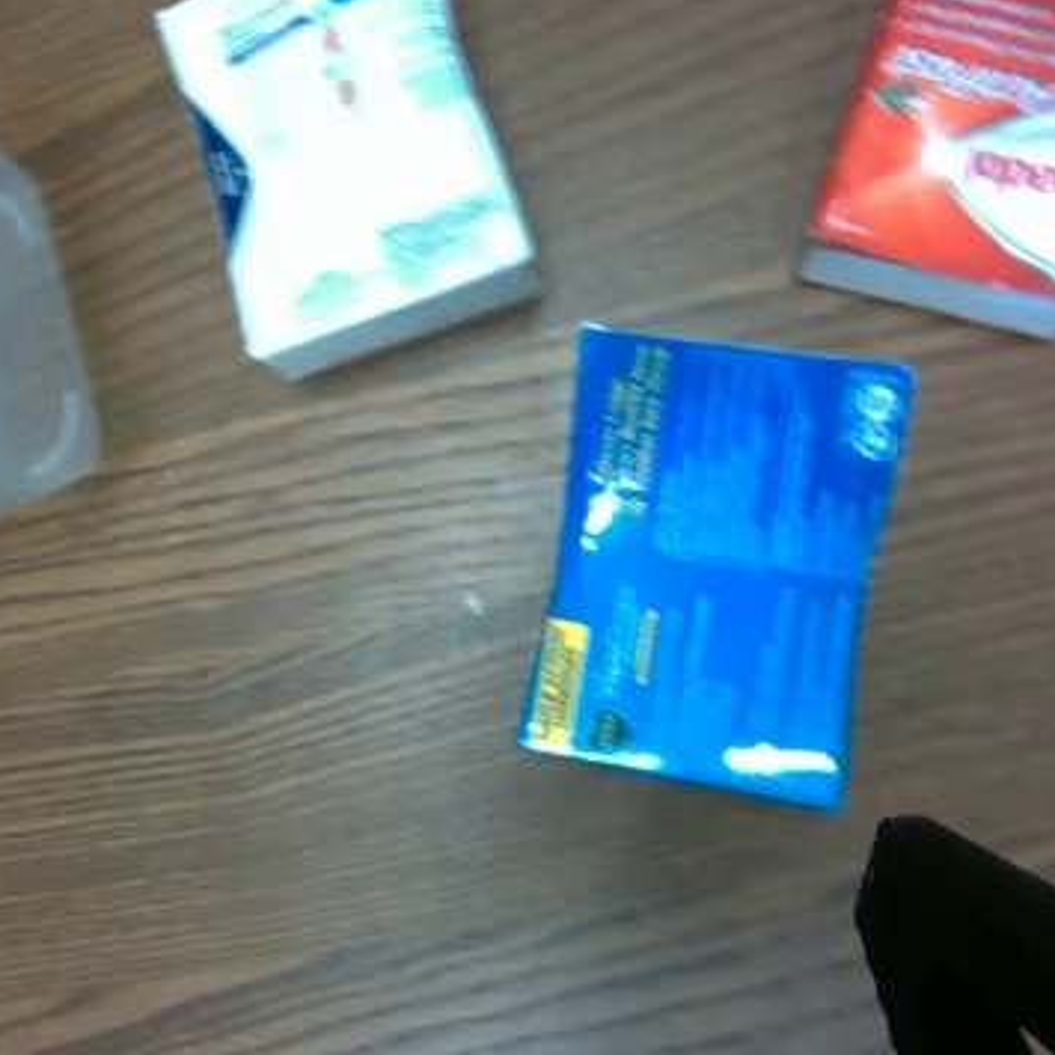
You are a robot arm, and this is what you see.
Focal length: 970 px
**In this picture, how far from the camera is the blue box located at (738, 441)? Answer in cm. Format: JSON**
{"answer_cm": 23.9}

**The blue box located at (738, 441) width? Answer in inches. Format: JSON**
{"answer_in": 2.9}

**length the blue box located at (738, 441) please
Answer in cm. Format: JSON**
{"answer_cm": 10.9}

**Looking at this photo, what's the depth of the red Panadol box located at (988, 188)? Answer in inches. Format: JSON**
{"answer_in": 9.1}

